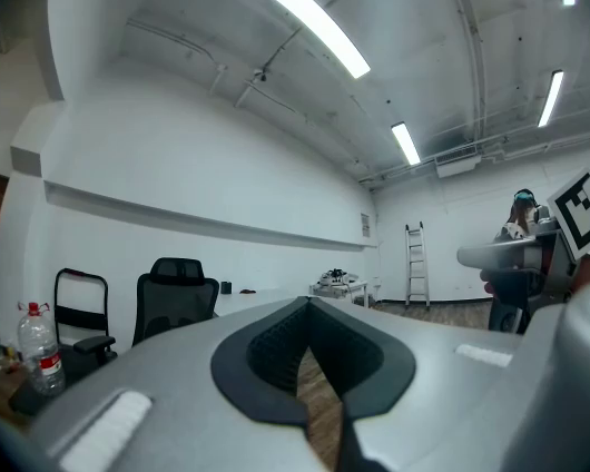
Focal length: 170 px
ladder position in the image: (415, 263)
